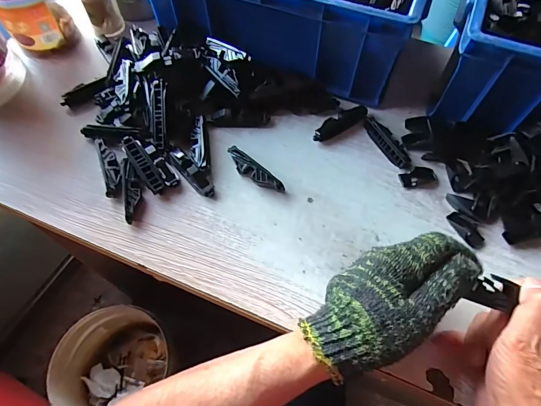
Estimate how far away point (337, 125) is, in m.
0.433
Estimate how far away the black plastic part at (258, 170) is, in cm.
40.5
